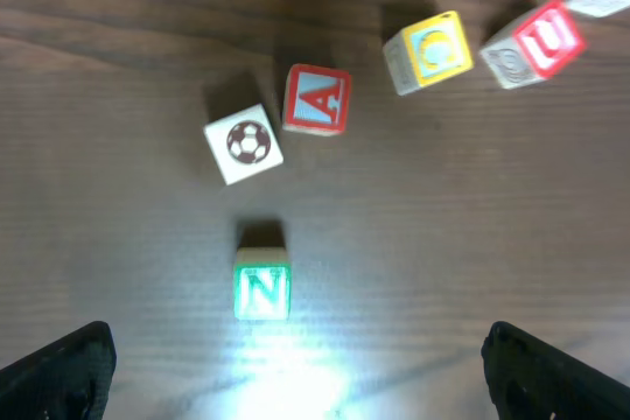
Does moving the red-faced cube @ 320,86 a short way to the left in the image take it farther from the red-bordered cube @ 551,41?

Yes.

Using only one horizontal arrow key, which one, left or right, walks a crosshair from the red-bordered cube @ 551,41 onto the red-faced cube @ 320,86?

Left.

